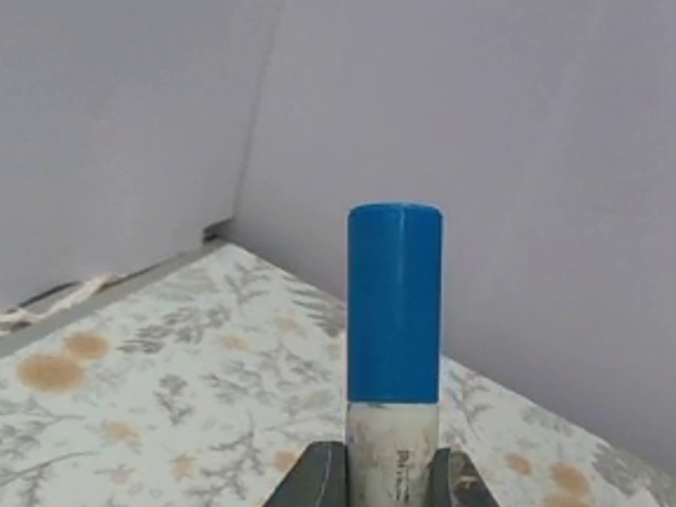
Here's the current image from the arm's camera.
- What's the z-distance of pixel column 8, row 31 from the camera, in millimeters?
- About 552 millimeters.
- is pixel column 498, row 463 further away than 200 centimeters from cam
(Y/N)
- N.
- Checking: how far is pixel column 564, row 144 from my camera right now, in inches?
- About 27.5 inches.
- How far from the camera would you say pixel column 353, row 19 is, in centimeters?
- About 75.5 centimeters.
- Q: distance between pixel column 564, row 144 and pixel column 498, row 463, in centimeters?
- About 24.5 centimeters.
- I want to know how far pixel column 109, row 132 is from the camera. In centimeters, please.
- About 67.3 centimeters.
